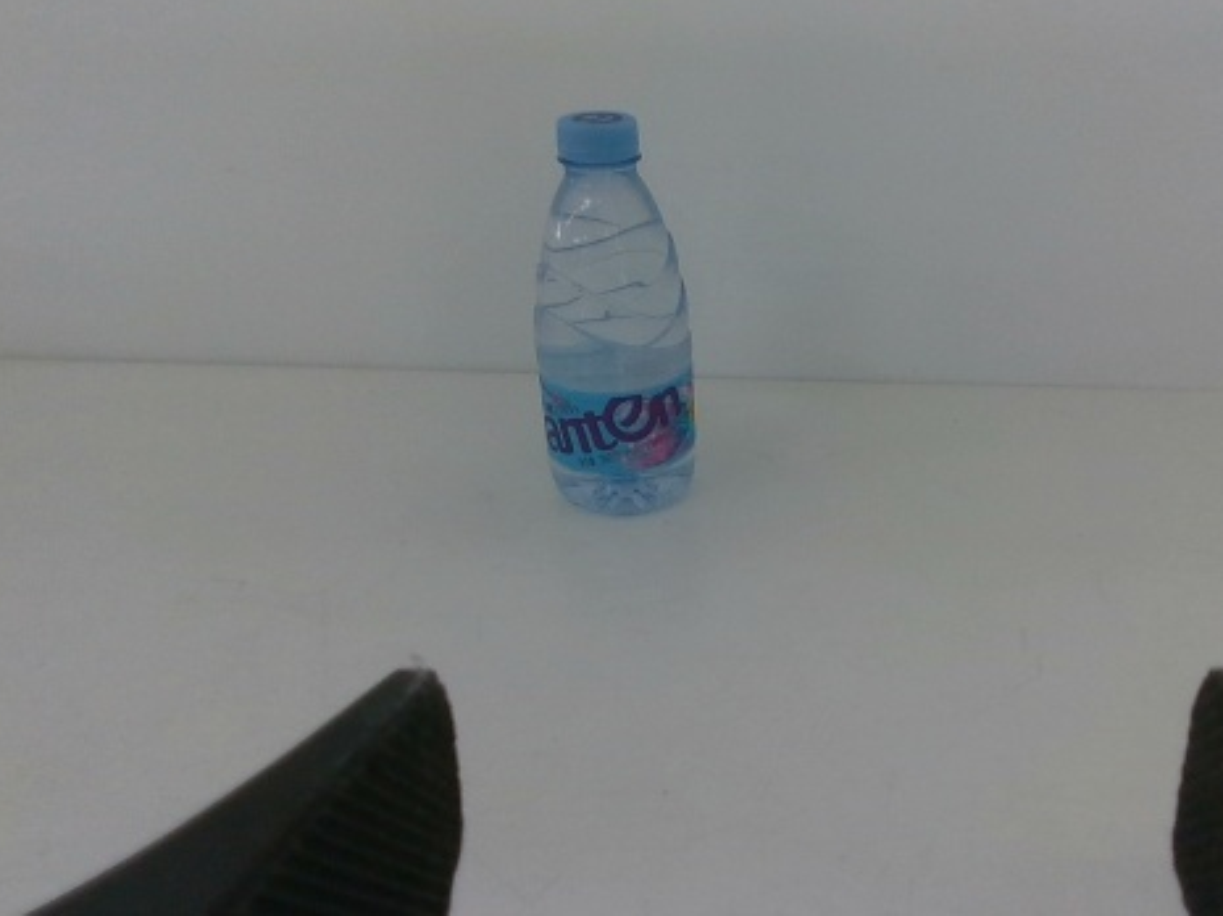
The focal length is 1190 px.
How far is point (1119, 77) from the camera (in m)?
0.56
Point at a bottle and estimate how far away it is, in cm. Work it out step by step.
Location: (614, 346)
Edge pixels: (594, 111), (627, 515)
Apparent size = √((627 - 594)² + (515 - 111)²) = 405 px
True size ≈ 16.9 cm
Depth = focal length × true size / apparent size = 1190 × 16.9 / 405 = 49.7 cm
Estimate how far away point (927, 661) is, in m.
0.43
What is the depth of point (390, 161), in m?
0.61
